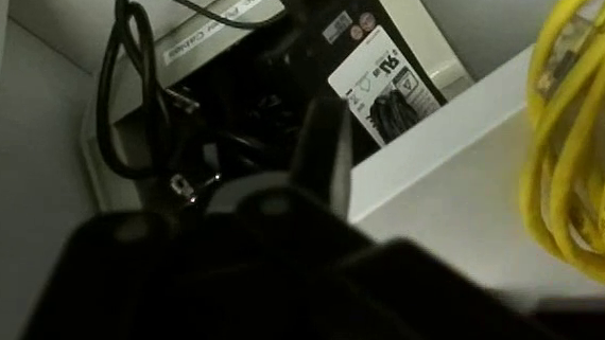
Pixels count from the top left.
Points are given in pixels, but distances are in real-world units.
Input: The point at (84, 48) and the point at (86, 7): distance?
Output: approximately 30 mm
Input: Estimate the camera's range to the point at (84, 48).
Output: approximately 533 mm
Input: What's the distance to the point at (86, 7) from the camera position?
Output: approximately 515 mm
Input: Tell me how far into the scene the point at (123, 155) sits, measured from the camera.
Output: approximately 464 mm
